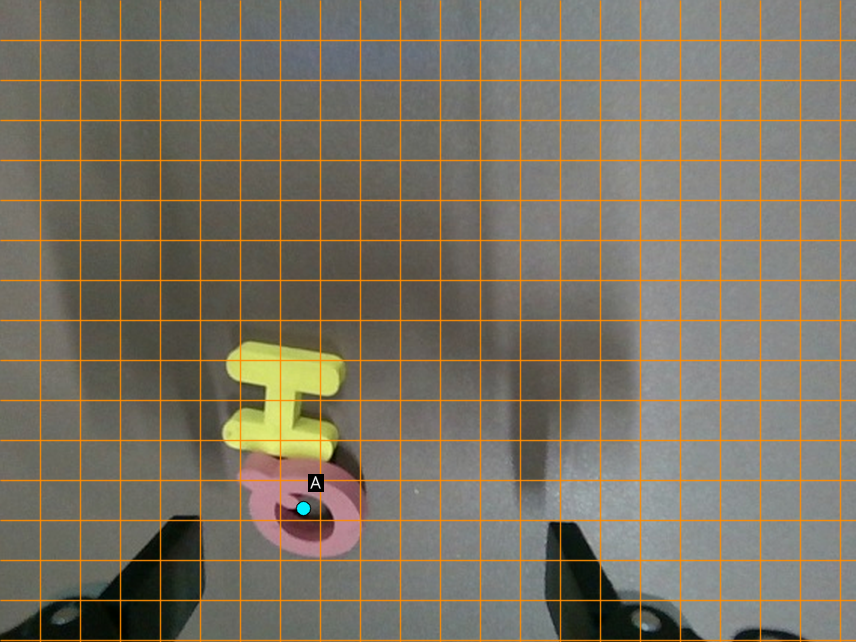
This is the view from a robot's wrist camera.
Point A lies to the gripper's left.
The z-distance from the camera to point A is 6.7 inches.
